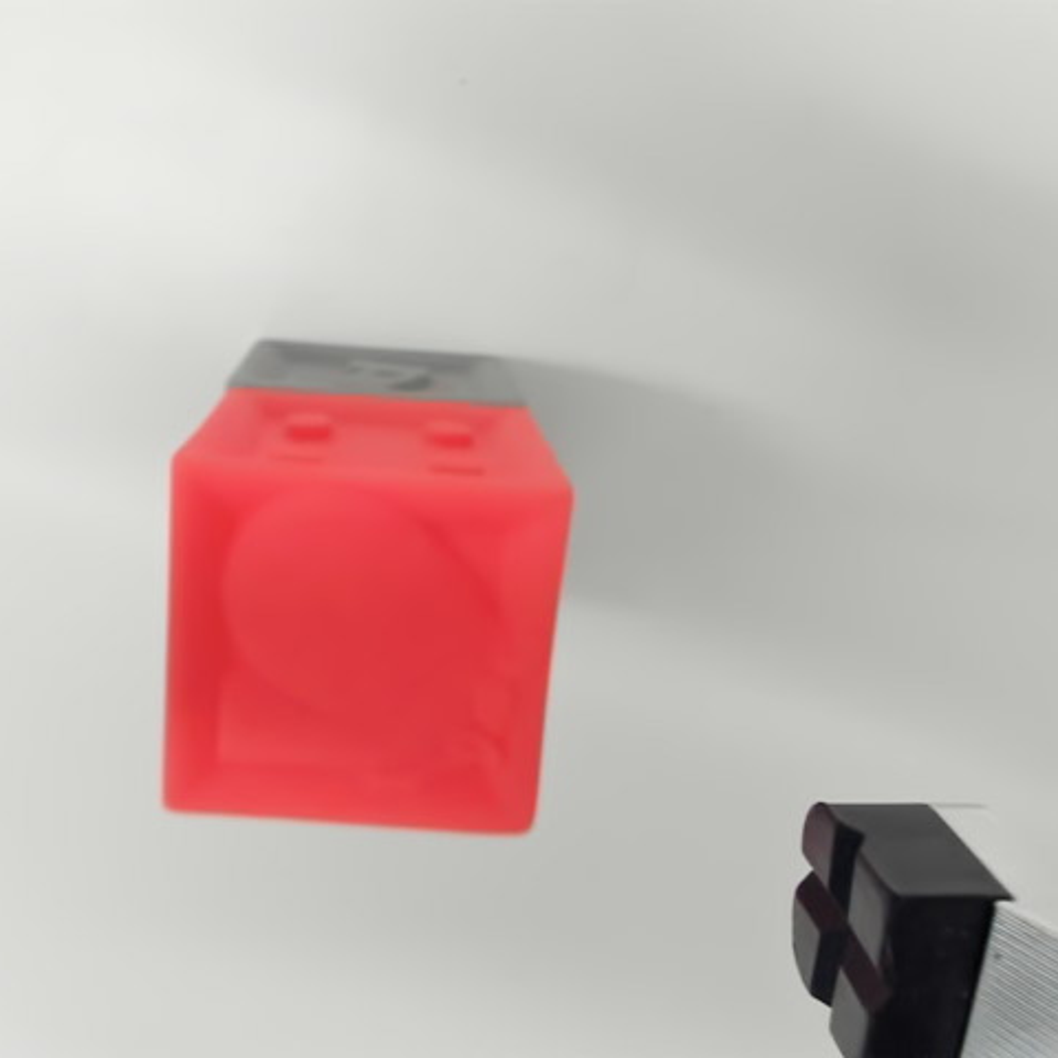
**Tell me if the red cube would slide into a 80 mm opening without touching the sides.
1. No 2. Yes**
2

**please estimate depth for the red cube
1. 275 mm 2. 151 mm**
2

